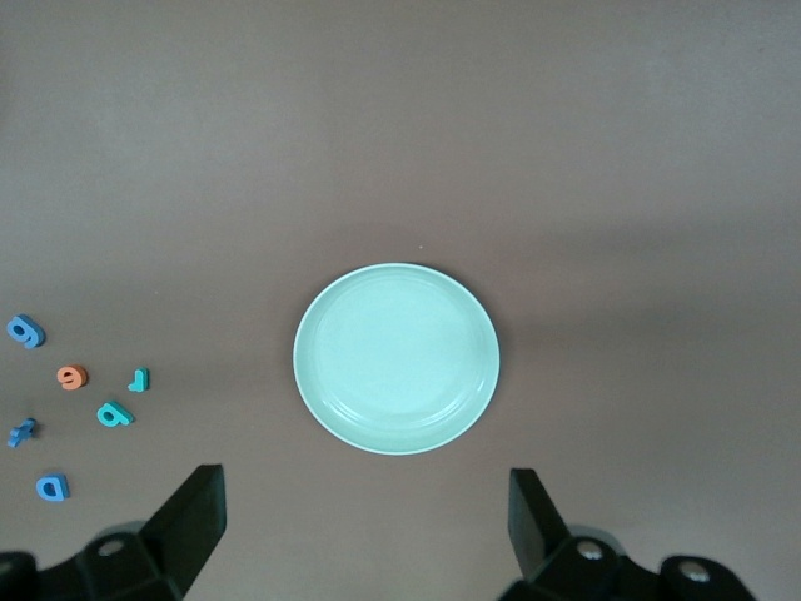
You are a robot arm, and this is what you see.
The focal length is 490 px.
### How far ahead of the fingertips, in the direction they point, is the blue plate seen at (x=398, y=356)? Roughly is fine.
0.32 metres

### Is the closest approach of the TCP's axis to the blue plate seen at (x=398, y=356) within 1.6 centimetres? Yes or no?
no

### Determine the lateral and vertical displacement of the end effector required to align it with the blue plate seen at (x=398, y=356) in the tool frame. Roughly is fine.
0.01 metres right / 0.03 metres down

